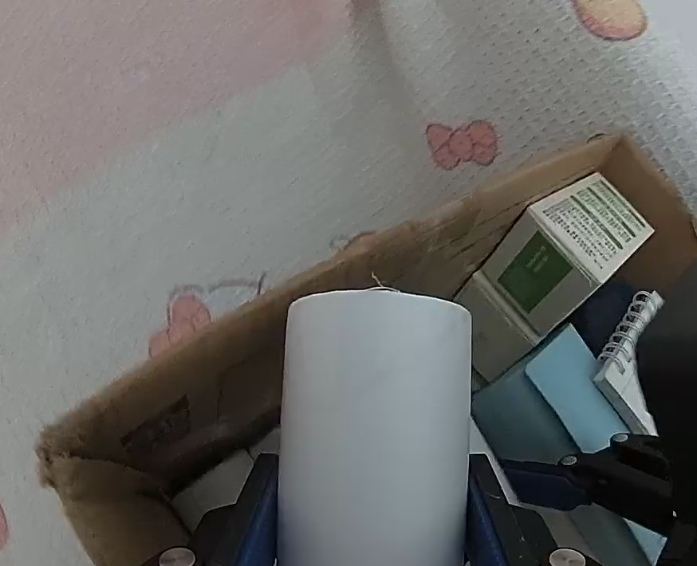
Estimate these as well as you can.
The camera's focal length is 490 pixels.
**Based on this photo, what's the distance between the cardboard box at column 230, row 371 and the point at column 545, row 454?**
That's roughly 15.8cm.

**Given the cardboard box at column 230, row 371 and the white pillar candle at column 374, row 490, return the one farther from the camera.**
Probably the cardboard box.

**Note to self: check how much farther the point at column 103, row 167 is from the camera than the point at column 545, row 454.**
The point at column 103, row 167 is 8.6cm farther back.

**What distance is the point at column 502, row 560 from the camera at?**
Close to 7.4cm.

**depth of the point at column 478, row 524**
The camera is 8.9cm from the point at column 478, row 524.

**From this vantage point, how far off is the point at column 526, row 320?**
I'd say 22.0cm.

**I need to know: is the point at column 296, row 420 over 16cm from the camera?**
no

